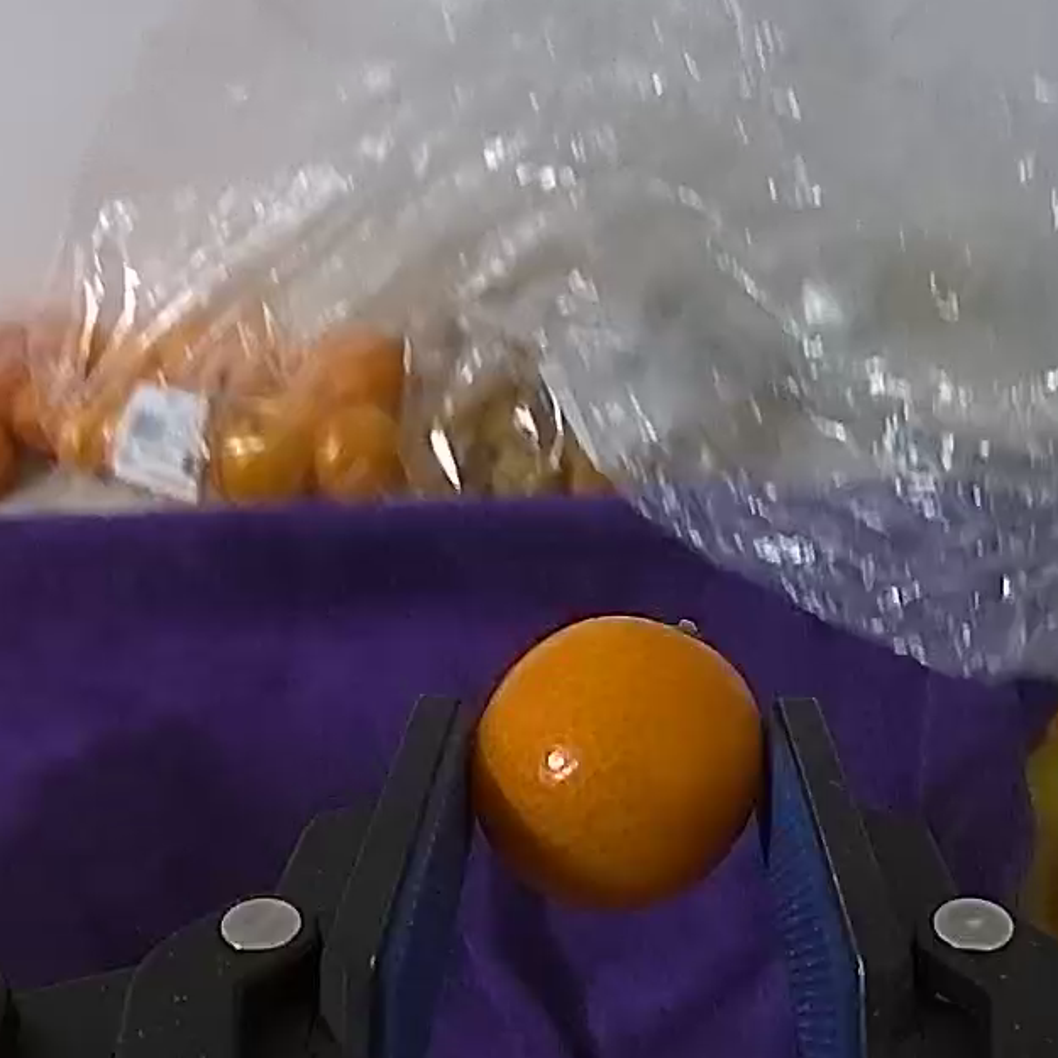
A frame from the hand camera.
the small orange near [618, 749] width - 3.1 cm.
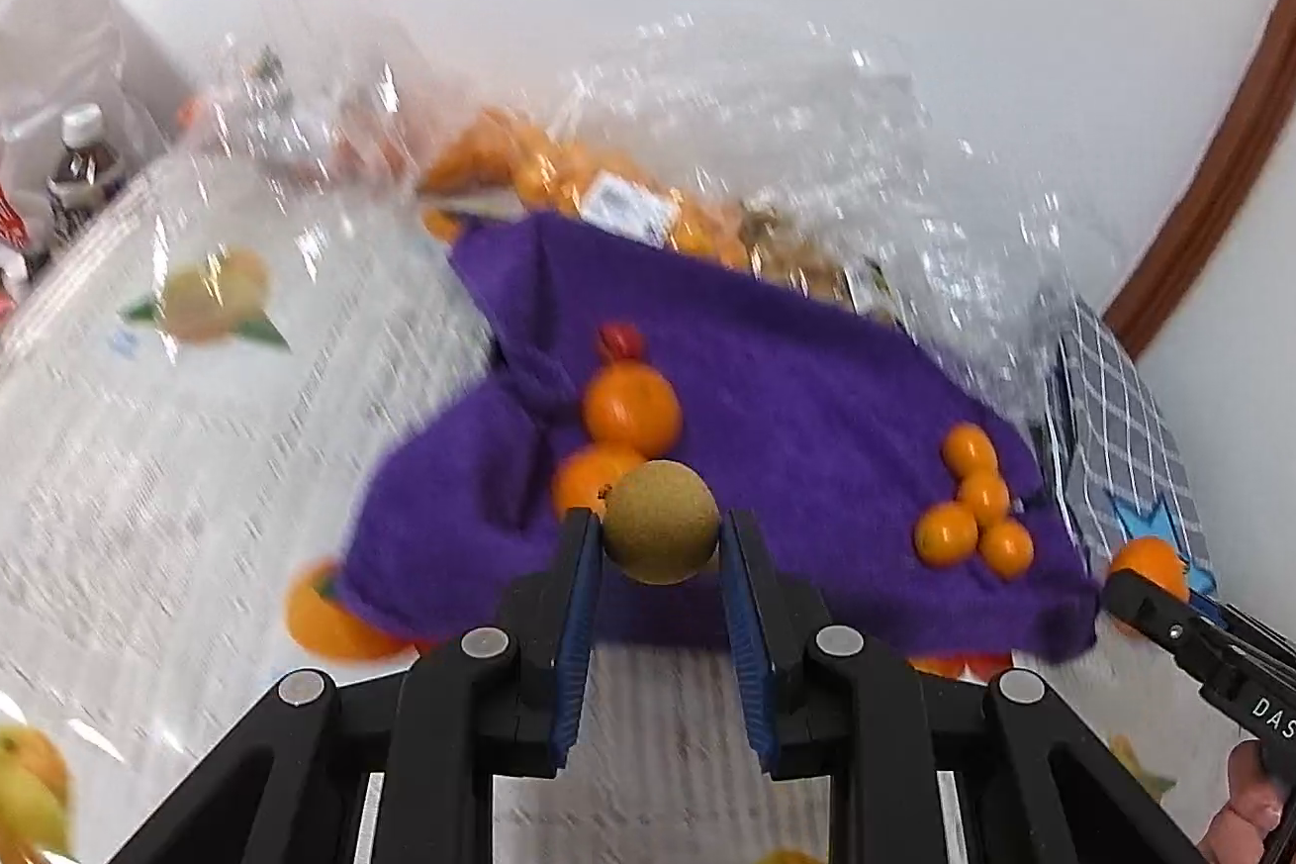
the small yellow-green fruit near [659, 530] width - 2.3 cm.
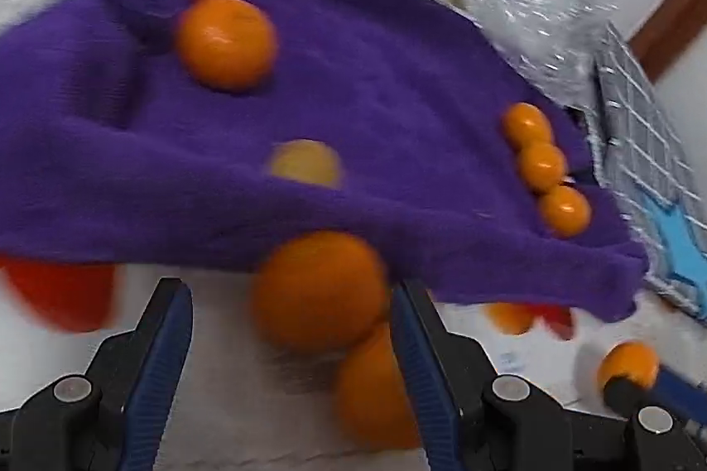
the orange near [319, 290] width - 4.2 cm.
